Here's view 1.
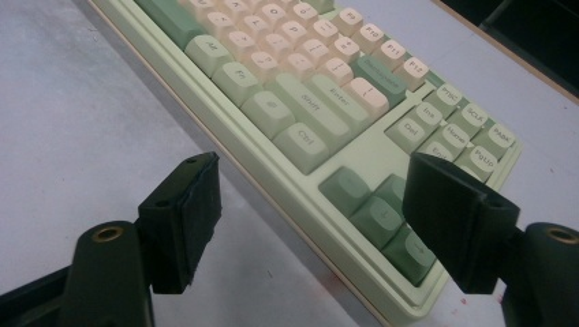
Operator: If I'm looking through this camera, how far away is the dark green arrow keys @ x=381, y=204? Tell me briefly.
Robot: Roughly 12.8 centimetres from the viewpoint.
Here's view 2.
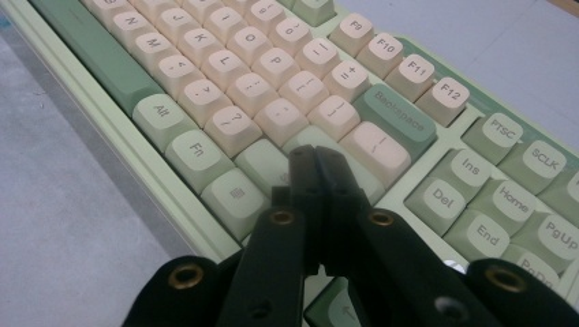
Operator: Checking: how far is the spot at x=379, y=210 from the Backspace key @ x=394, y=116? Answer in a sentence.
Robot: It's about 6.5 centimetres.
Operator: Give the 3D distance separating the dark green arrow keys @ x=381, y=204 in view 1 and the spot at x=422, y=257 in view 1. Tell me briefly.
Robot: roughly 2.6 centimetres
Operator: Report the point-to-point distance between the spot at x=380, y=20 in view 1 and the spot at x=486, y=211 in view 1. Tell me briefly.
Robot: ~28.8 centimetres
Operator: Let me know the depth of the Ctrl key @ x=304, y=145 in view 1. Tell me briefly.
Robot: Estimated at 13.5 centimetres.
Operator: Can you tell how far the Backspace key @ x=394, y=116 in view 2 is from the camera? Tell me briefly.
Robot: Depth: 12.7 centimetres.
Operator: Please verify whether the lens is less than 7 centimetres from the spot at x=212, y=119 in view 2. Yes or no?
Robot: no
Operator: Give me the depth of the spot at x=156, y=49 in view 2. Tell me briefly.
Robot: Depth: 13.3 centimetres.
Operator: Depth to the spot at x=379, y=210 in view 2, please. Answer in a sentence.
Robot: The depth is 7.6 centimetres.
